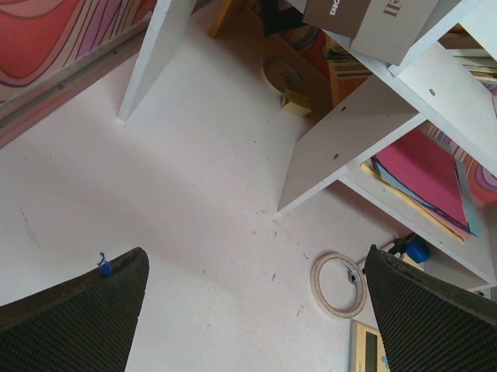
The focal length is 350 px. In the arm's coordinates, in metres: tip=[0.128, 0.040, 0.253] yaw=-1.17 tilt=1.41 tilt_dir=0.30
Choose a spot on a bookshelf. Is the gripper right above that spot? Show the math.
Bookshelf: at (496, 129)
Where the gripper would land: (122, 337)
Offset right in the image ≈ 0.318 m
Offset up in the image ≈ 0.218 m
Image right, in the arm's axes = (cos(yaw), sin(yaw)) = (cos(-1.17), sin(-1.17)) = (0.390, -0.921)
Image up, in the arm's axes = (-sin(yaw), cos(yaw)) = (0.921, 0.390)
Move = offset right × image right + offset up × image up = 0.318 × (0.390, -0.921) + 0.218 × (0.921, 0.390) = (0.325, -0.208) m
New position = tip + move = (0.128, 0.040) + (0.325, -0.208) = (0.453, -0.168) m
Distance to move = √(0.325² + (-0.208)²) = 0.386 m
Lined up (within 0.02 m)? 0.386 ≥ 0.02, so no
